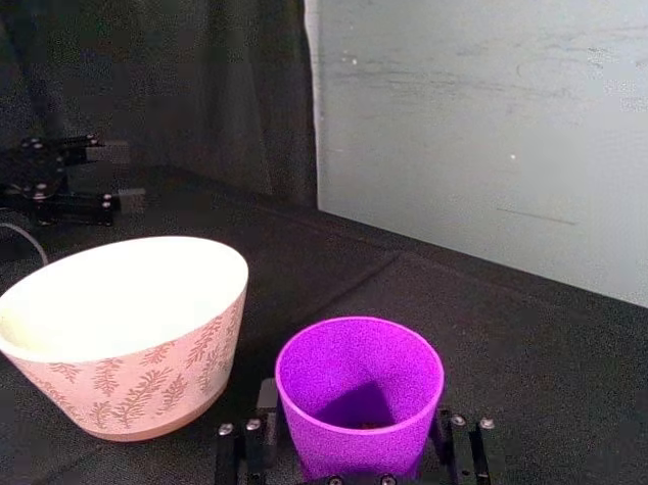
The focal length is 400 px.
> Which would the camera see as farther away: the surface at 63,446 or the surface at 592,333?
the surface at 592,333
> closer to camera: the surface at 35,47 or the surface at 536,304?
the surface at 536,304
> Tell me: the surface at 51,168 or the surface at 449,167, which is nearer the camera?
the surface at 51,168
> what is distance of the surface at 367,290 to the camera
[centimetres]
around 36.7 cm
> The surface at 51,168 and the surface at 367,290: distance (centimetres)?
around 27.6 cm
